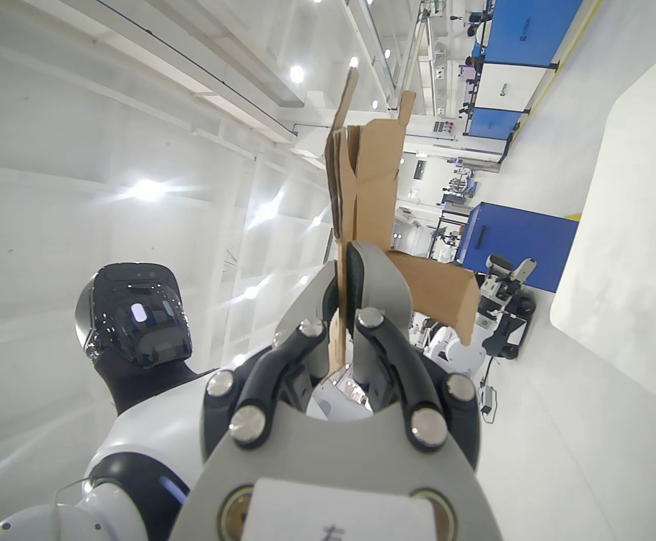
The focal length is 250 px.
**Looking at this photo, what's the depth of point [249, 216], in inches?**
192.7 inches.

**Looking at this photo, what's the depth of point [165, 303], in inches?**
18.1 inches.

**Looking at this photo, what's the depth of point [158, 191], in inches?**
136.7 inches.

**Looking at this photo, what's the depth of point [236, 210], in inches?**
182.7 inches.

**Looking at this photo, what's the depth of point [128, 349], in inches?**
14.9 inches.

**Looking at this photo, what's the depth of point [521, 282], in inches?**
19.1 inches.

